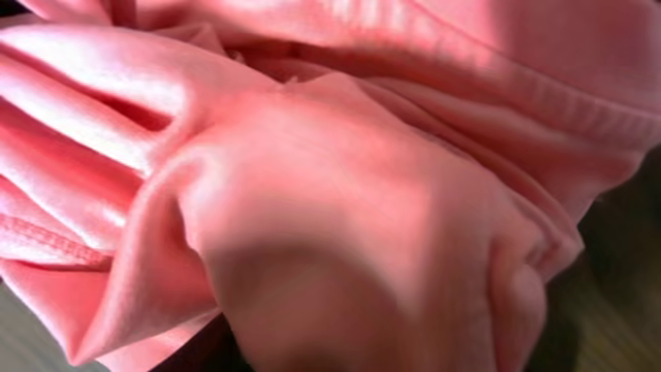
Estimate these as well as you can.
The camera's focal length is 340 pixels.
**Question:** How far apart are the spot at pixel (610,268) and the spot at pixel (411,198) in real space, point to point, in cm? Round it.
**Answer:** Roughly 8 centimetres

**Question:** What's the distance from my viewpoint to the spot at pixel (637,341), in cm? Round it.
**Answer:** Roughly 10 centimetres

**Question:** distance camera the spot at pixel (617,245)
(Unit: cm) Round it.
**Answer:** Roughly 9 centimetres

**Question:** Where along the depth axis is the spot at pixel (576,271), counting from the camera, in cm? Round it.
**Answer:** Roughly 9 centimetres

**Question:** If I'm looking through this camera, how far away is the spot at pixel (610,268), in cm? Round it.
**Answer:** Roughly 9 centimetres

